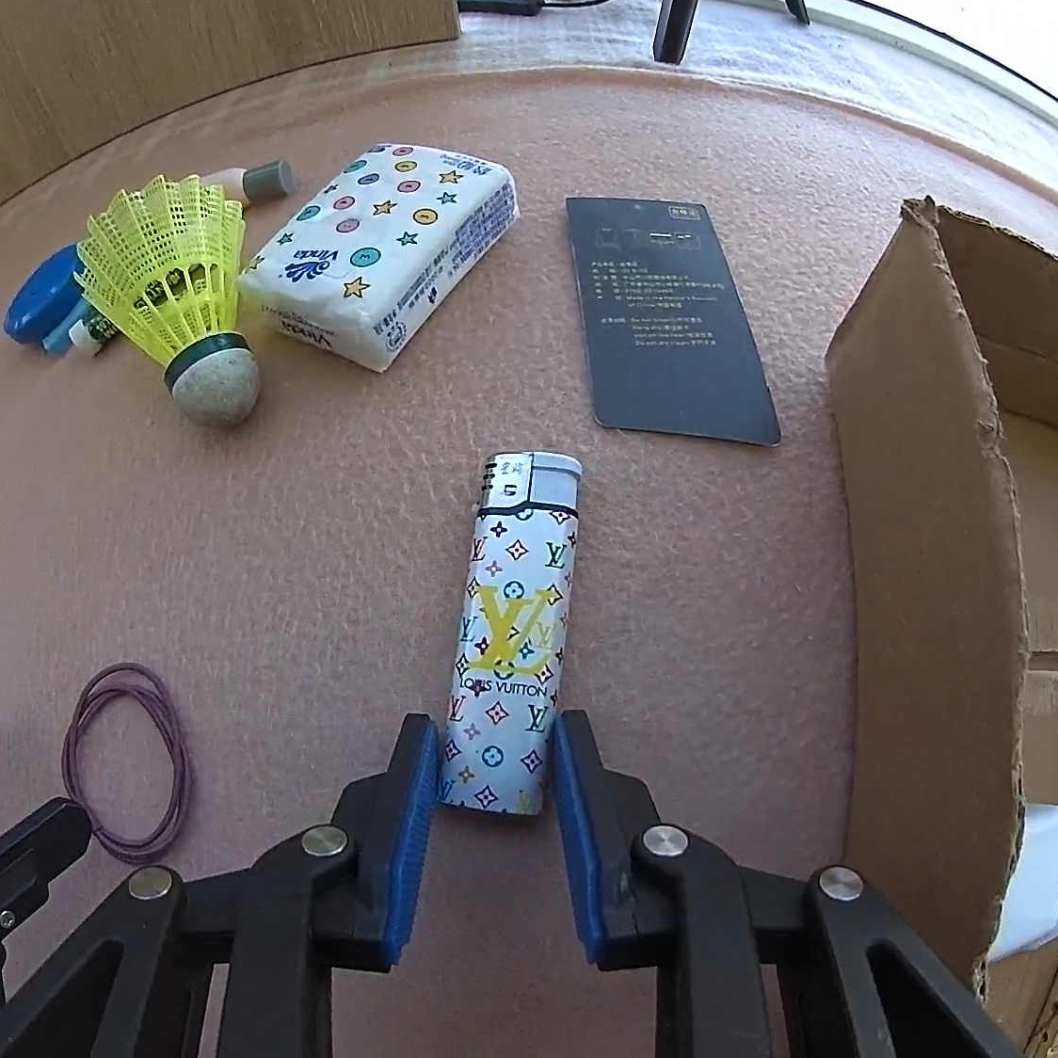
After spinning the image a half circle, would the yellow shuttlecock lie right or left of centre?
=> right
Looking at this photo directly, which side of the picture is the yellow shuttlecock on, left or right?
=> left
Asked which side of the black card @ 670,320 the tissue pack is on, which answer would be a lie, right or left?
=> right
Which half of the photo, right or left, would you crop off to keep the part of the cardboard box @ 934,532?
=> left
